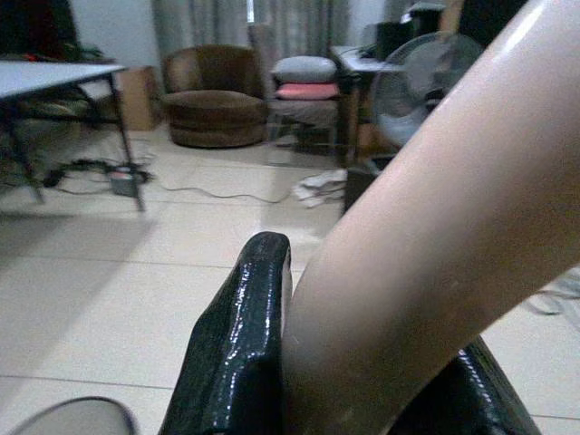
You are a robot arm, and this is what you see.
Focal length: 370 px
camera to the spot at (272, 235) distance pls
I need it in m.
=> 0.105 metres.
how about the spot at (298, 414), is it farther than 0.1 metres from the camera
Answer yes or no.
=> No.
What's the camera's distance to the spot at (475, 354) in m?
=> 0.066 metres.
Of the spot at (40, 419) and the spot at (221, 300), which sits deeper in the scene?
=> The spot at (40, 419).
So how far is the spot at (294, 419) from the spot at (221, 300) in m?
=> 0.023 metres.
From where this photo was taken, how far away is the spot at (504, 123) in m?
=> 0.055 metres.
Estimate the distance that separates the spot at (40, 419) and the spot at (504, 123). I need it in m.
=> 0.779 metres.
